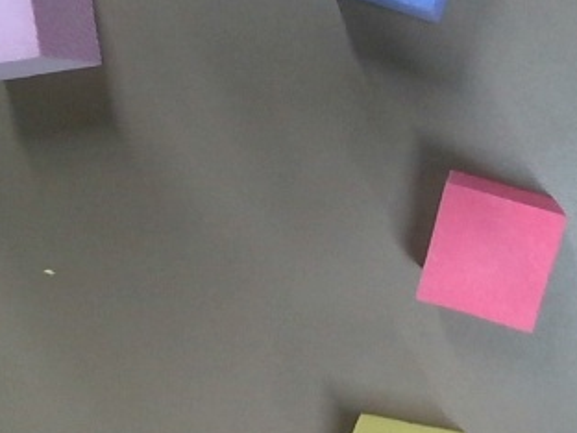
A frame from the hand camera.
[request] Find the depth of the surface at (363, 161).
A) 1.534 m
B) 0.399 m
C) 0.625 m
D) 0.979 m
[reply] B
[request] Could you estimate how far the surface at (204, 160) is from the camera?
A) 0.221 m
B) 0.422 m
C) 0.115 m
[reply] B
[request] What's the depth to the surface at (276, 126)?
A) 0.195 m
B) 0.409 m
[reply] B
[request] how far behind the surface at (555, 184), depth-wise, is the surface at (95, 250)?
A) 0.074 m
B) 0.038 m
[reply] A
[request] How far does the surface at (137, 47) lie from the point of view of this shot?
A) 0.853 m
B) 0.423 m
[reply] B
[request] Please tell me the depth of the surface at (200, 261) as seen from the camera.
A) 0.431 m
B) 0.776 m
C) 0.239 m
D) 1.397 m
[reply] A
[request] Report the point-to-point distance between the surface at (95, 250) and the surface at (363, 161).
A) 0.170 m
B) 0.254 m
[reply] A
[request] How far does the surface at (204, 160) sit from the surface at (555, 184)?
A) 0.102 m
B) 0.199 m
[reply] B
